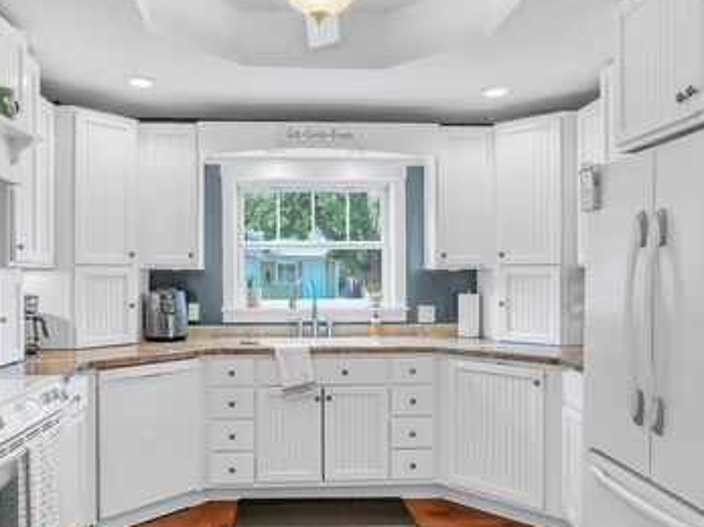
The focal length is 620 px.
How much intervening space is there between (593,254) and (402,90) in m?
1.60

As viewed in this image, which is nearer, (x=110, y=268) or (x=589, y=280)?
(x=589, y=280)

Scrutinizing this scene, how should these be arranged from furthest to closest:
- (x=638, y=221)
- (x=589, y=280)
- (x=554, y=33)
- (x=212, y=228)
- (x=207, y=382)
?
1. (x=212, y=228)
2. (x=207, y=382)
3. (x=554, y=33)
4. (x=589, y=280)
5. (x=638, y=221)

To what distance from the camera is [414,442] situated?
351 centimetres

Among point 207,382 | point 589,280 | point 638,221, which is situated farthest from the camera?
point 207,382

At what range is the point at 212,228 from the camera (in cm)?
402

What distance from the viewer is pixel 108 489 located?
2.88 meters

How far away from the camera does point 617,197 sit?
6.99ft

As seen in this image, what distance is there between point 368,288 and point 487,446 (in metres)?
1.33

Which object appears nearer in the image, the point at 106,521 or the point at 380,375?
the point at 106,521

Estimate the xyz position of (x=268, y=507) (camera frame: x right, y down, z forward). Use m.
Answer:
(-0.46, 1.34, 3.35)

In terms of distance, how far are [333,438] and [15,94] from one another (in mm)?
2331

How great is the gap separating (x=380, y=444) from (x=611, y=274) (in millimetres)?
1801

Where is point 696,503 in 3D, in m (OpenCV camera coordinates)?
(0.92, 0.64, 1.73)

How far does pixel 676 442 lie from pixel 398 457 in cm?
190

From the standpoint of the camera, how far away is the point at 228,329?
4005mm

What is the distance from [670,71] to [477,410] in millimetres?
1955

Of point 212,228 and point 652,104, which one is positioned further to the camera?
point 212,228

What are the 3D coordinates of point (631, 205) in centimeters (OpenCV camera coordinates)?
(88, -18, 204)

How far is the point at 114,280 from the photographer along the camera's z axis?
3449 millimetres

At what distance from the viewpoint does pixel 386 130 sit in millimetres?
3840

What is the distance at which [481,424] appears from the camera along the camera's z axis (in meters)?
3.38

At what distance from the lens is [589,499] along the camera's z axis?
2.32m
